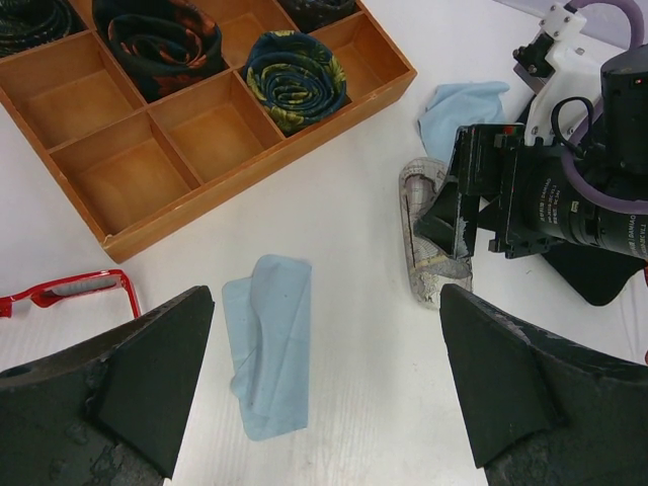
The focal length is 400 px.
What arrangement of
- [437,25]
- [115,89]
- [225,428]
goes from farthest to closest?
[437,25], [115,89], [225,428]

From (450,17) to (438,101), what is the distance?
14.6cm

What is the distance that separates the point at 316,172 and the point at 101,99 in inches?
8.27

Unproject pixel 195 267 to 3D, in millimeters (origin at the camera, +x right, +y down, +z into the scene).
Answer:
(-117, 22, 345)

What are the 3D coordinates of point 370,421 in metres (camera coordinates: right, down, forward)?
(0.035, 0.159, 0.349)

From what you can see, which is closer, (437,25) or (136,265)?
(136,265)

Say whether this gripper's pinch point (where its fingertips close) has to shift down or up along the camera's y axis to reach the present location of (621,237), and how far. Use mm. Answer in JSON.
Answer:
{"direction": "up", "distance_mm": 22}

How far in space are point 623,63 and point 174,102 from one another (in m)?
0.316

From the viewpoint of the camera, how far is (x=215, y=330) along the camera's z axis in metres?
0.335

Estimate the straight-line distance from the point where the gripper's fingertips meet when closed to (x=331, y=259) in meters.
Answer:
0.232

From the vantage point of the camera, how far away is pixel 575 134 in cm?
25.8

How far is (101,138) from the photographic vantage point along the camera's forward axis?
0.319m

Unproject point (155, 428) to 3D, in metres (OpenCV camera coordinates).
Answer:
(-0.044, 0.047, 0.099)

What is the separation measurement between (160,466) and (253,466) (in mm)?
246

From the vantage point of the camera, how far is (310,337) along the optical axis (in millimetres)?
355

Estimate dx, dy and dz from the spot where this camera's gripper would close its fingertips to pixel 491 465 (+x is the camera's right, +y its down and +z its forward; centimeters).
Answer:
(4.5, 4.0, -4.6)

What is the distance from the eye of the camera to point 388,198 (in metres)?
0.416

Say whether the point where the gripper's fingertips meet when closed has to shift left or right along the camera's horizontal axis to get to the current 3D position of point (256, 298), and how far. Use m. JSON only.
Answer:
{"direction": "left", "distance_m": 0.063}

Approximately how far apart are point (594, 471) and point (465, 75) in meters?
0.513

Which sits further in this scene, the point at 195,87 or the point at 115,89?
the point at 115,89

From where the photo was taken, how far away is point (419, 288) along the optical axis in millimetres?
371

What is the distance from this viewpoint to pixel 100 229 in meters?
0.289

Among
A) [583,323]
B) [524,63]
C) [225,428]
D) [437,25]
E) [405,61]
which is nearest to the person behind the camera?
[524,63]

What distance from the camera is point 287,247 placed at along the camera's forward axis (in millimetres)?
372

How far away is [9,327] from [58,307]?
0.034 metres

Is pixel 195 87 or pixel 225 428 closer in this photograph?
pixel 225 428

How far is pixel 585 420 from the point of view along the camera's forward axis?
6.5 centimetres
